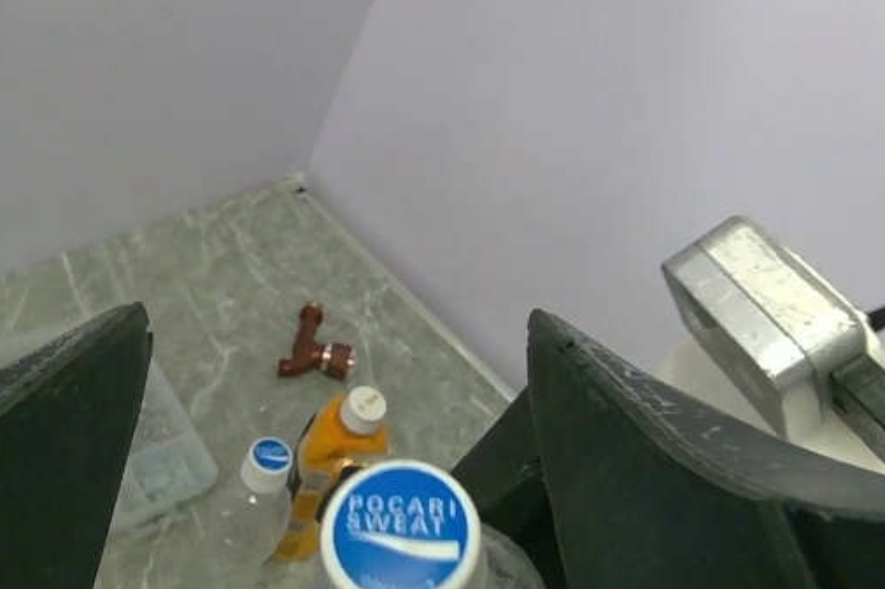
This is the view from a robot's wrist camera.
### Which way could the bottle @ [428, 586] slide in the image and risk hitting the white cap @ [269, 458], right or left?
left

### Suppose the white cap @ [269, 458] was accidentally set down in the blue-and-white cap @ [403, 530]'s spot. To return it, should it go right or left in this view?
left

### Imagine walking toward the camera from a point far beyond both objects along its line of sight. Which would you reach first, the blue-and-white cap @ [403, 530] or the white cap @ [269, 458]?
the white cap

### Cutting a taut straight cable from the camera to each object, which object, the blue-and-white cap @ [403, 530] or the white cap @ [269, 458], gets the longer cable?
the white cap

